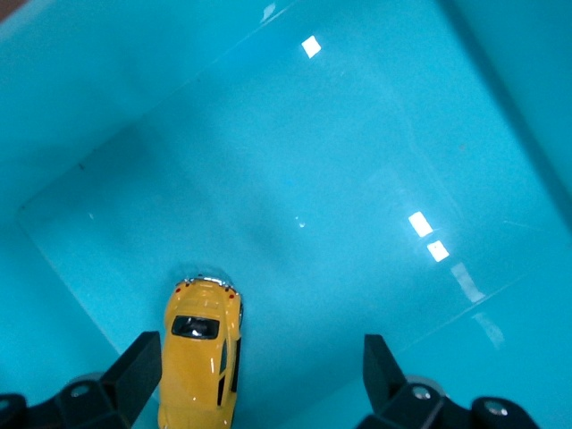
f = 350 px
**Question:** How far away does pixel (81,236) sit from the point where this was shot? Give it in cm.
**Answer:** Around 21.8 cm

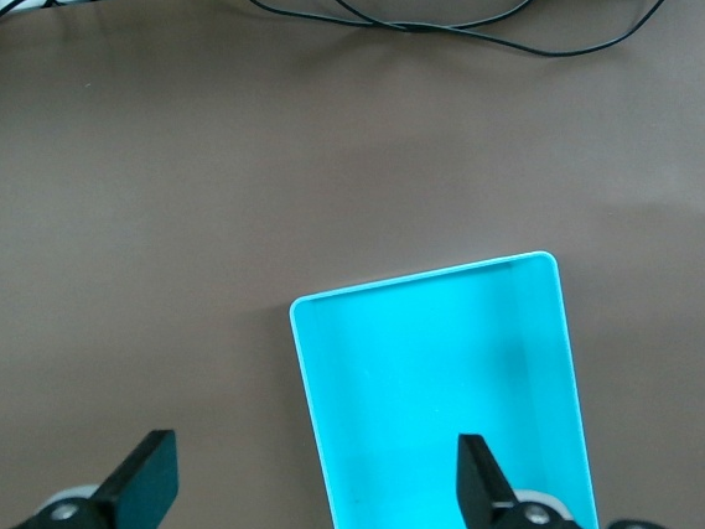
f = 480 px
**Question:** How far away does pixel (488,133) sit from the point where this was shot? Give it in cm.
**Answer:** Around 51.3 cm

